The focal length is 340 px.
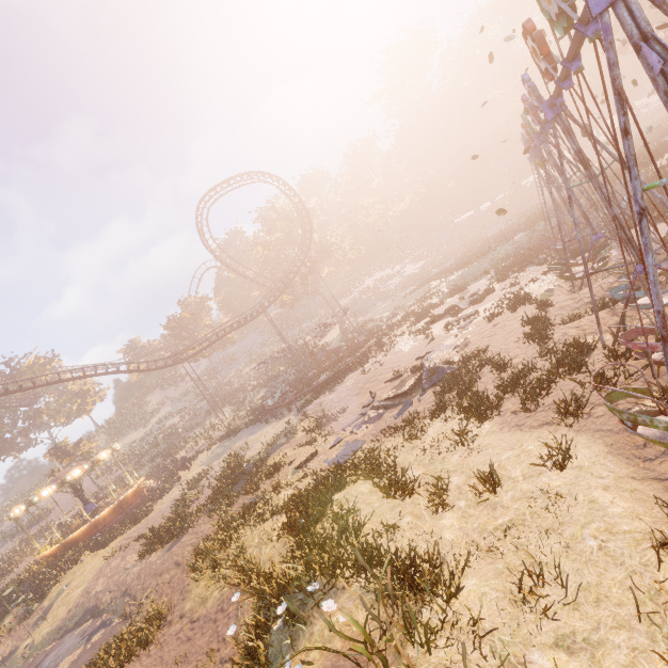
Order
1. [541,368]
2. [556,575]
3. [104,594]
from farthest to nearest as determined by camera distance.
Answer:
[104,594], [541,368], [556,575]

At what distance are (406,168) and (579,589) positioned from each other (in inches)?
3314

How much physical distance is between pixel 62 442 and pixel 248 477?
36715 mm

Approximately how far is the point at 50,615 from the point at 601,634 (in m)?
23.0

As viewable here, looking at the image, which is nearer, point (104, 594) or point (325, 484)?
point (325, 484)

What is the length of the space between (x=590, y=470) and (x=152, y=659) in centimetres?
1078

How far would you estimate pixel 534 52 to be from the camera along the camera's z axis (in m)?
6.57

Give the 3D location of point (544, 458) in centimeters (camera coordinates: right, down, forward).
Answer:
(430, 254, 694)

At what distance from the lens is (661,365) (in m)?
7.12

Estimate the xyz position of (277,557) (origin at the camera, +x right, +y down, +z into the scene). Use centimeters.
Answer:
(-136, 542, 828)

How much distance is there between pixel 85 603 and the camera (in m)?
14.6

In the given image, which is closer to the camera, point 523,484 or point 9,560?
point 523,484

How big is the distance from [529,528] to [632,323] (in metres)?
8.27

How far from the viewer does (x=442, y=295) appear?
103ft

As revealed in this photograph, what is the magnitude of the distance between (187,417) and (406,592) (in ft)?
175

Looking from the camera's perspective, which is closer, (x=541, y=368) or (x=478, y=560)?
(x=478, y=560)

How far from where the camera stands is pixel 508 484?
22.6ft

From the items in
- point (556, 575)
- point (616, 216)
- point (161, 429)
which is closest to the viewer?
point (556, 575)

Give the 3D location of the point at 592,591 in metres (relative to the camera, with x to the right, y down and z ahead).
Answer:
(3.31, 3.30, 4.34)

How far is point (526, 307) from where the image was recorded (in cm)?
1584

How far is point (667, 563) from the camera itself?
163 inches

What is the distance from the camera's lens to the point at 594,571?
4.53 m

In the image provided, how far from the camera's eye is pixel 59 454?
39.1 meters
